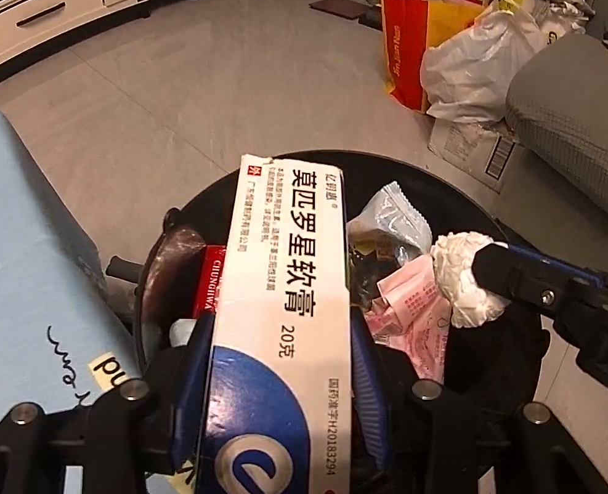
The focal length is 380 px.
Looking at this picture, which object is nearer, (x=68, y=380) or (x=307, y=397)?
(x=307, y=397)

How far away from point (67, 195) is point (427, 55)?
3.067 feet

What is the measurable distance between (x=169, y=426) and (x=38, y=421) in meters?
0.030

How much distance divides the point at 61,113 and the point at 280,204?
4.082 ft

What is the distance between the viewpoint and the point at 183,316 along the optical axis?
0.227 meters

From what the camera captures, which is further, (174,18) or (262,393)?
(174,18)

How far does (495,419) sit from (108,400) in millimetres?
89

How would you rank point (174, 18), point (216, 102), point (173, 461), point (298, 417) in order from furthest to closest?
point (174, 18) > point (216, 102) > point (298, 417) > point (173, 461)

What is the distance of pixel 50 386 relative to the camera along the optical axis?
0.149 meters

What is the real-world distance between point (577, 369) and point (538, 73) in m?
0.559

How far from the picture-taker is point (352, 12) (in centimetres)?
157.3

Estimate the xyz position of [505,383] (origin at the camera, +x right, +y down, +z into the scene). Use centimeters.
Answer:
(11.2, 7.6, 17.9)

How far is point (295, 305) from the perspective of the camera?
0.373ft

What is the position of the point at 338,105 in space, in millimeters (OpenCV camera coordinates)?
(105, -411, 1053)

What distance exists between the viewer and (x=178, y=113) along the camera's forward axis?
0.996 metres

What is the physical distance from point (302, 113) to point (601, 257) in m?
0.835

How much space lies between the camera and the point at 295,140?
0.940 meters

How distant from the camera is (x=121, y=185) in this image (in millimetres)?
818

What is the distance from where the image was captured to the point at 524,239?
2.219 feet

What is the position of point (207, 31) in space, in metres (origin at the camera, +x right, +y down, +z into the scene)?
(-0.399, -0.908, 1.381)

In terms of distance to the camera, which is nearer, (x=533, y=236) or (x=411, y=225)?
(x=411, y=225)

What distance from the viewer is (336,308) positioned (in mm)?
115

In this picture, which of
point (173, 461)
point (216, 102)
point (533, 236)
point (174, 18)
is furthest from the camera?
point (174, 18)
